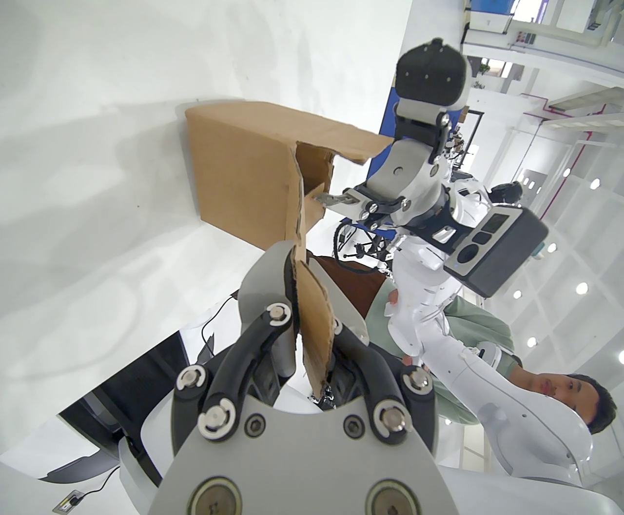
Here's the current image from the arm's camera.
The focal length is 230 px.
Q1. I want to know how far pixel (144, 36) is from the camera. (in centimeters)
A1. about 11.5 centimeters

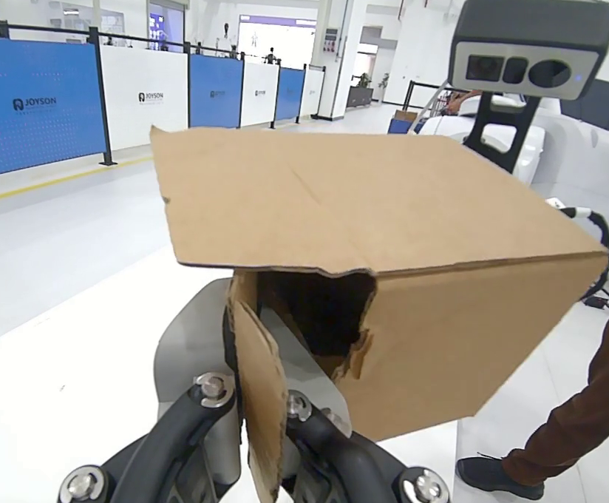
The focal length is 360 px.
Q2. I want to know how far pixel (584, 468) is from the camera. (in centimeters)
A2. about 122.4 centimeters

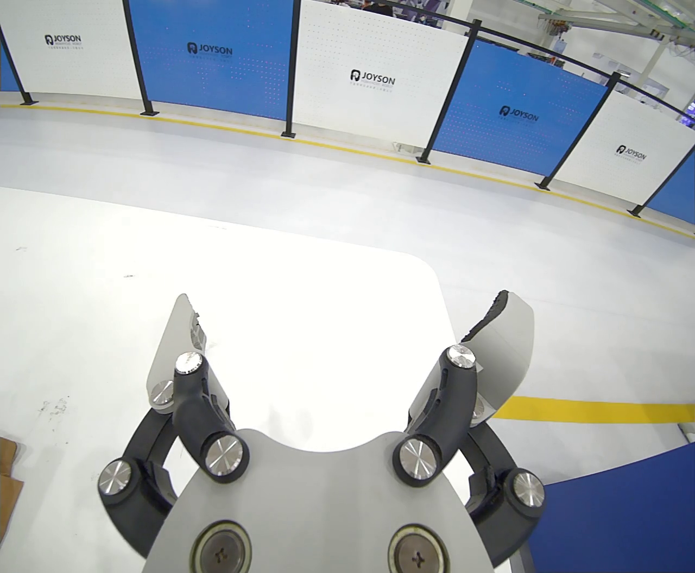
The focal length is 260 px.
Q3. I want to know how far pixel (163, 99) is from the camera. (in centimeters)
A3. about 231.9 centimeters

